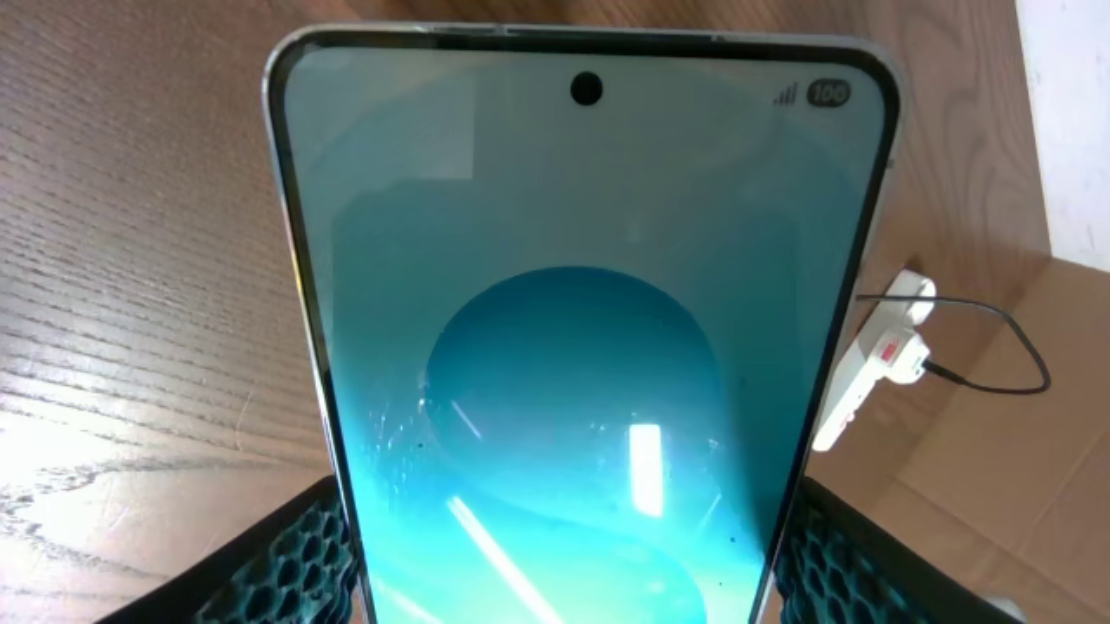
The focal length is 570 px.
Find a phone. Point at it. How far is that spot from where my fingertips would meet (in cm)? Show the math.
Where the fingertips would meet: pixel (554, 513), depth ≈ 9.5 cm
Phone: pixel (580, 198), depth ≈ 6.8 cm
Ahead = object depth − fingertip depth = 6.8 − 9.5 = -2.7 cm
Right of the fingertips ≈ 0.3 cm
Down from the fingertips ≈ -4.8 cm
Straight-line distance = √(ahead² + right² + down²) = √((-2.7)² + 0.3² + (-4.8)²) = 5.5 cm
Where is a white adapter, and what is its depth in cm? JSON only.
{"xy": [888, 352], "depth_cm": 53.9}
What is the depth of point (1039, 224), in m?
0.77
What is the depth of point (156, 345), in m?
0.22
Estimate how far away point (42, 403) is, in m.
0.21
